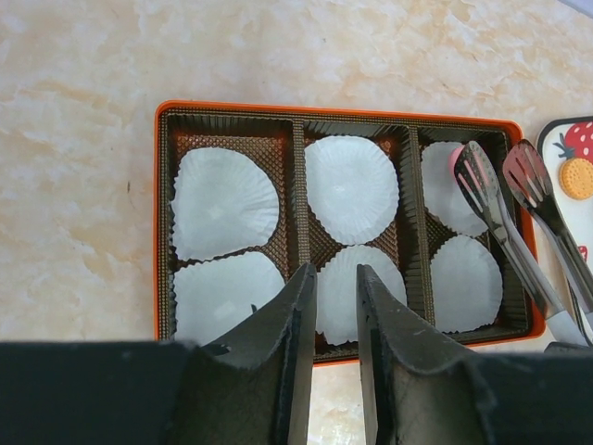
Estimate how far from the lens the point at (348,312) is. Use cm.
Answer:
Roughly 34.2 cm.
Distance of the orange box at (158,185) relative to the point at (123,202)? Use cm.
Answer:
Roughly 5.6 cm.
Which lies at a shorter distance from the camera: the orange box at (158,185) or the point at (254,21)?
Answer:
The orange box at (158,185).
Compute the depth of the point at (123,111) in camera coordinates. Use cm.
Answer:
Roughly 34.8 cm.
So how far away from us is the point at (123,202) in this picture? Use cm.
Answer:
Roughly 33.8 cm.
Say the depth of the point at (485,124). Use cm.
Answer:
Roughly 36.3 cm.
